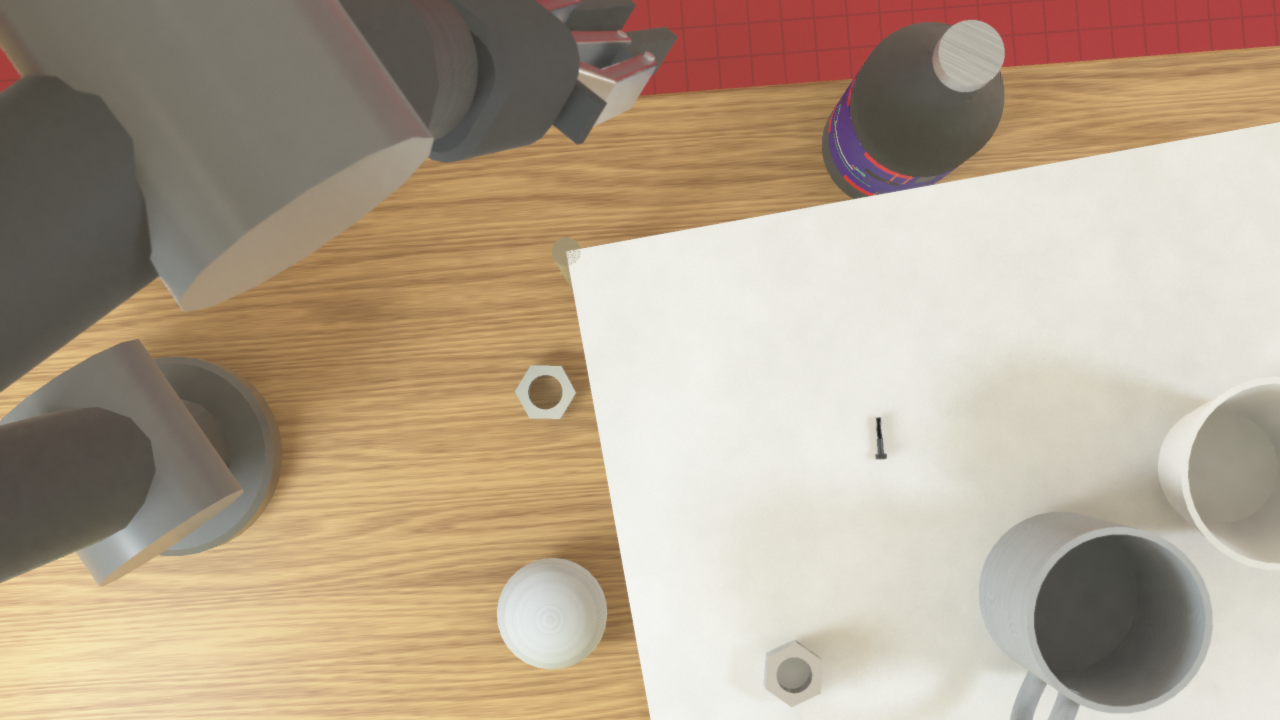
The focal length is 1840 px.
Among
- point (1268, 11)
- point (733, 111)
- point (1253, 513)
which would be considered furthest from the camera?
point (1268, 11)

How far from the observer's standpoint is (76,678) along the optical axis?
3.700ft

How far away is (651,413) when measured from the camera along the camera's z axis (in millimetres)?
863

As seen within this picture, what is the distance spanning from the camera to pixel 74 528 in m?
0.866

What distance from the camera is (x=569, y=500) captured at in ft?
3.710

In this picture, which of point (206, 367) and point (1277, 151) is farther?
point (206, 367)

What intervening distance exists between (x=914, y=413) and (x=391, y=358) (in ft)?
1.281

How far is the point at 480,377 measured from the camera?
3.715ft

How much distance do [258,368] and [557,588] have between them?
235 millimetres

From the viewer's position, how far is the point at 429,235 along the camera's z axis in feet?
3.722

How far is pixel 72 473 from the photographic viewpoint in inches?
34.05

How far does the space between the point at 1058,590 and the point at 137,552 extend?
460 mm

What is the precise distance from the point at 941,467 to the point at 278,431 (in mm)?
447

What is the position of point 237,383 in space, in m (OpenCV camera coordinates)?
(-0.240, 0.014, 1.100)

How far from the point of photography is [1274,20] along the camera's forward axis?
1.908 meters

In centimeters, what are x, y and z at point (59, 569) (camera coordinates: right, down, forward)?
(-35.6, 12.9, 112.9)

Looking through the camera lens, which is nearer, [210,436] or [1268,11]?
[210,436]
